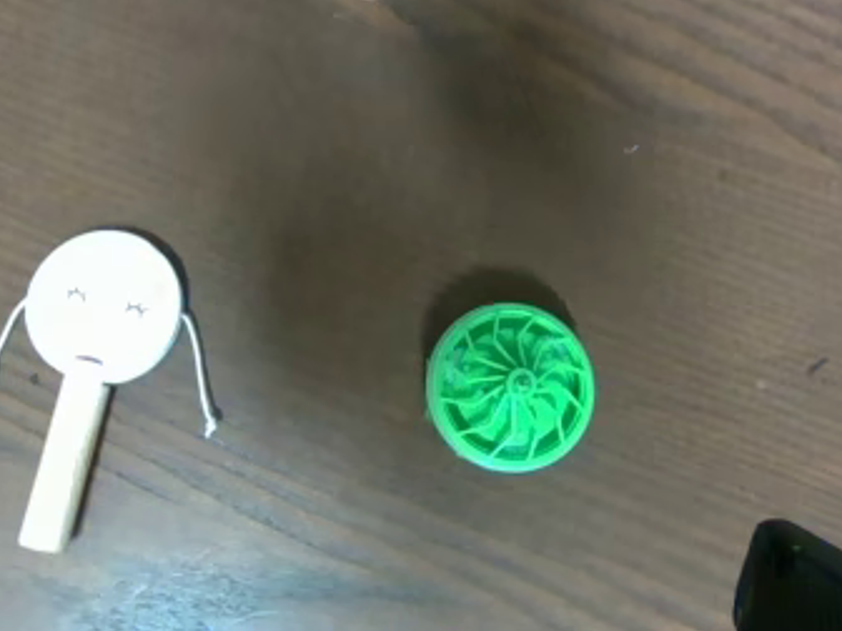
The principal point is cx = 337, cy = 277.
Where would the white rattle be in the camera's coordinate system (x right, y up, z backward)? Give x, y, z in mm.

(-75, -12, -264)

how far is the green ribbed disc from the camera along each axis (x right, y up, z backward)? give three numbers in mm.

(52, -26, -248)

